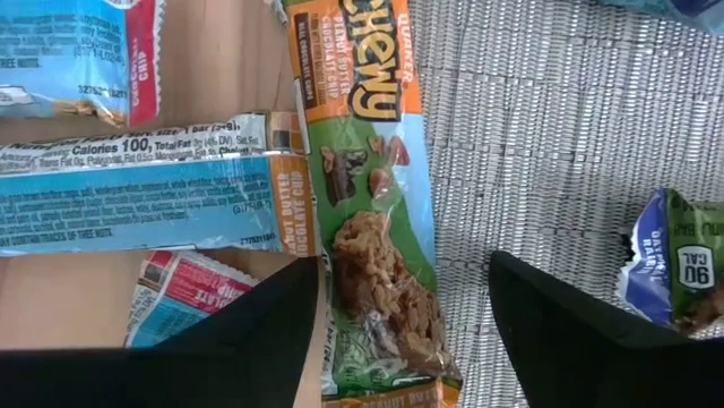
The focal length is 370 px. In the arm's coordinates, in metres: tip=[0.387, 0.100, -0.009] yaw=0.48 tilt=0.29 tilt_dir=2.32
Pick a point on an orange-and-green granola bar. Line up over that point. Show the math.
Orange-and-green granola bar: pixel (379, 227)
Where the gripper would land: (402, 267)
Error right in the picture ≈ -0.006 m
Error up in the picture ≈ 0.015 m
Picture right, in the arm's axes = (cos(yaw), sin(yaw)) = (cos(0.48), sin(0.48)) = (0.887, 0.462)
Picture up, in the arm's axes = (-sin(yaw), cos(yaw)) = (-0.462, 0.887)
Move = error right × picture right + error up × picture up = -0.006 × (0.887, 0.462) + 0.015 × (-0.462, 0.887) = (-0.012, 0.011) m
Goal = tip + move = (0.387, 0.100) + (-0.012, 0.011) = (0.375, 0.111) m
Length of the move = √((-0.012)² + 0.011²) = 0.016 m
Lined up before moving (within 0.02 m)? 0.016 < 0.02, so yes
